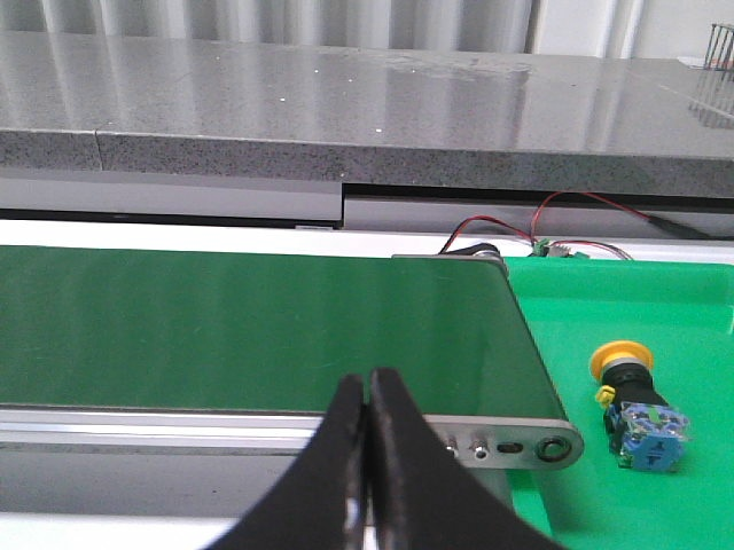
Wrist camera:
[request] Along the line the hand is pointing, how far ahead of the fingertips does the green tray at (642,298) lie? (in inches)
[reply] 11.7 in
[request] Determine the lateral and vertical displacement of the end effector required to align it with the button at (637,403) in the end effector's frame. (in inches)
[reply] 5.8 in to the right; 4.3 in down
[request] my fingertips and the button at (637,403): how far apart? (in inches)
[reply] 9.6 in
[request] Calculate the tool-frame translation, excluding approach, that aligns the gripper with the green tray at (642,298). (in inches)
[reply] 8.4 in to the right; 4.2 in down
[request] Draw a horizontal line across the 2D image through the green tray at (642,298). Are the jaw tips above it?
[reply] no
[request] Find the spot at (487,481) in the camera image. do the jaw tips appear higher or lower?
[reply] higher
